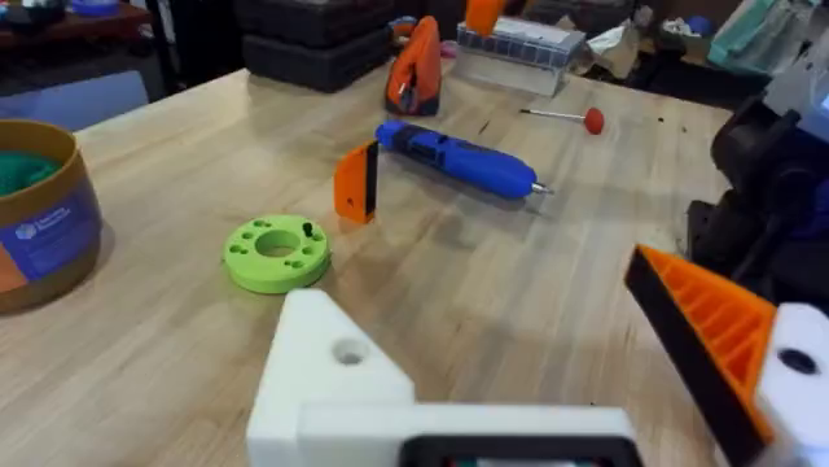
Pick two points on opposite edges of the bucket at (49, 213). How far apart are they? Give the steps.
True size ≈ 14.1 cm
Opposite edges: (51, 125), (51, 299)
Apparent size = 299 - 125 = 174 px
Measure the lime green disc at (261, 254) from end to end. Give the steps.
True size ≈ 8.7 cm
Opposite edges: (223, 254), (329, 254)
Apparent size = 329 - 223 = 106 px
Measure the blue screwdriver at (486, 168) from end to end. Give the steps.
True size ≈ 22.2 cm
Opposite edges: (379, 127), (551, 193)
Apparent size = √((551 - 379)² + (193 - 127)²) = 184 px
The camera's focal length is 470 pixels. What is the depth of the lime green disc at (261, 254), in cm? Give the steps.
Depth = focal length · true size / apparent size = 470 · 8.7 / 106 = 38.6 cm
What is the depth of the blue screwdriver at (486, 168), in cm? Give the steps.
Depth = focal length · true size / apparent size = 470 · 22.2 / 184 = 56.7 cm
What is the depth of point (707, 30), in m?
1.510
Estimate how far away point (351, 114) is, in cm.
68.3
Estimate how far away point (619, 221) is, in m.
0.521
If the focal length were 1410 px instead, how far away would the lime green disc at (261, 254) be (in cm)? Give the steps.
Depth = focal length · true size / apparent size = 1410 · 8.7 / 106 = 115.7 cm
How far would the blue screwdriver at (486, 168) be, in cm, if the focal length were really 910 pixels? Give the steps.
Depth = focal length · true size / apparent size = 910 · 22.2 / 184 = 109.8 cm
